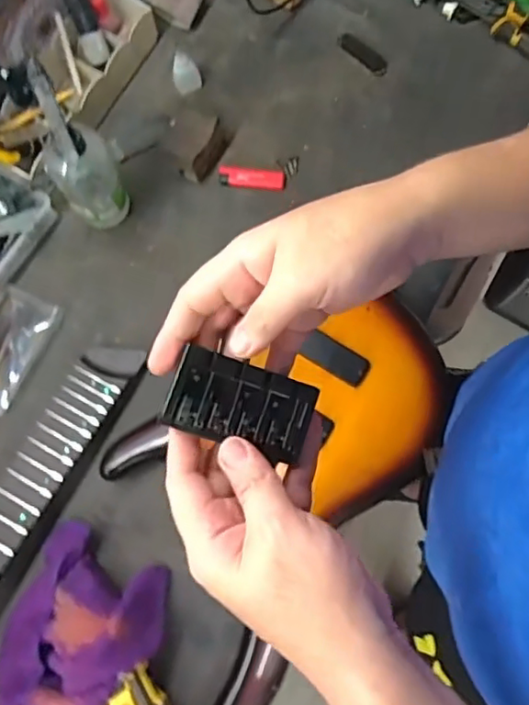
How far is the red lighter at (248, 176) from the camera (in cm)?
75.0
